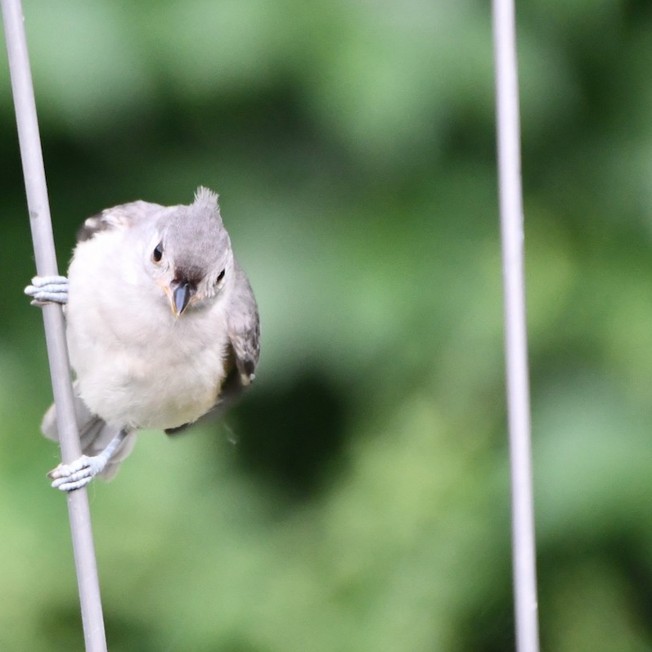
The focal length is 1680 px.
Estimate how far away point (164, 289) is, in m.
0.422
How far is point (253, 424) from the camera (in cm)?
55.9
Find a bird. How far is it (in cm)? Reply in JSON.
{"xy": [148, 328], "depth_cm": 42.7}
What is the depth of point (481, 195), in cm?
55.0
